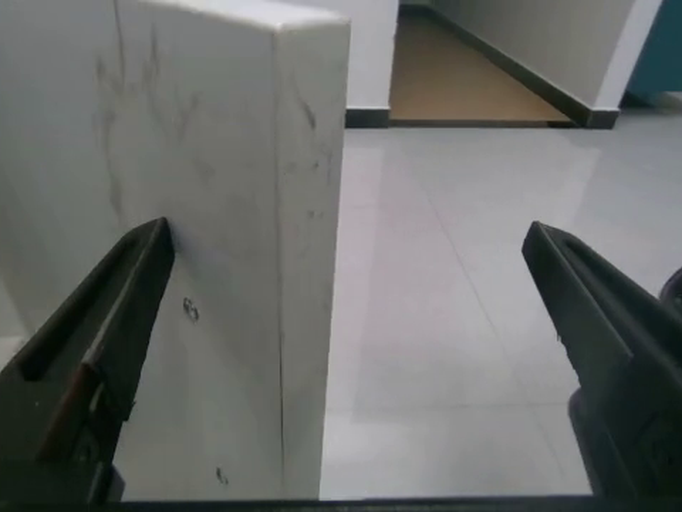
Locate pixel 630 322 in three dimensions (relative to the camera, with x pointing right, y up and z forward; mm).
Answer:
(54, -12, 89)

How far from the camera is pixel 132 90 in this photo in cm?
11.5

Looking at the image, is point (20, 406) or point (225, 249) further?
point (225, 249)

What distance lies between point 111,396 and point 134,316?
0.018 metres

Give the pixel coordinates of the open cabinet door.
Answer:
[291,212]

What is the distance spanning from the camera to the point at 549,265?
114 millimetres

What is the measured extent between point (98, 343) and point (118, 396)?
0.012 metres

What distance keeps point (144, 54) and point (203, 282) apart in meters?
0.059

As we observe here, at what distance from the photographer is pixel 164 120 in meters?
0.108

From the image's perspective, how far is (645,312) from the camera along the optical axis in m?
0.091

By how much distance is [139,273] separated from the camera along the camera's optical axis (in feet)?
0.328

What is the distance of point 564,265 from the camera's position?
4.22 inches

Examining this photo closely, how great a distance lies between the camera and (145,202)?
133mm

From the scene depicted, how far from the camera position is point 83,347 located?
0.264 ft

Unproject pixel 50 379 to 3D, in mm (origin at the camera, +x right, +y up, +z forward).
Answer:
(-49, -21, 74)

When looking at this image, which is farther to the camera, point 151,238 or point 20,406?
point 151,238

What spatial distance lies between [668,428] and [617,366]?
14 millimetres
